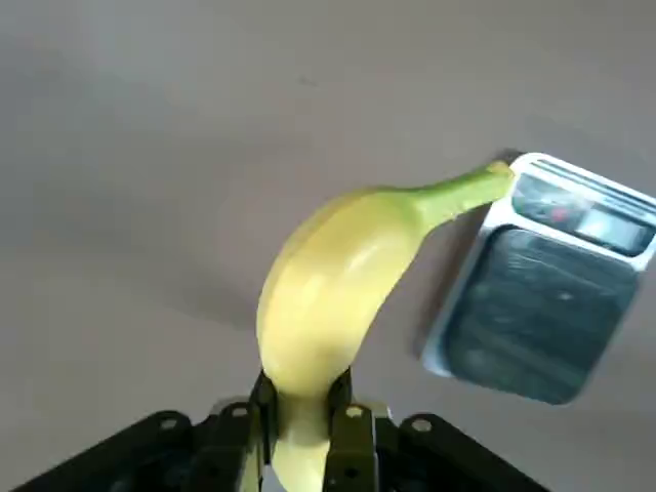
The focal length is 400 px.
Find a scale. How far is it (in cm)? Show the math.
Position in the image: (543, 308)
Endpoints: (489, 388), (596, 174)
Size in the image = √((596 − 489)² + (388 − 174)²) = 239 px
True size ≈ 20.1 cm
Distance from the camera = focal length × true size ÷ size in the image = 400 × 20.1 ÷ 239 = 33.6 cm
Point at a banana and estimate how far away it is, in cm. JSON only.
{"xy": [338, 278], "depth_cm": 11.9}
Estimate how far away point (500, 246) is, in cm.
32.1
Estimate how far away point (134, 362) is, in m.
0.354
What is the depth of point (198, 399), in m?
0.369
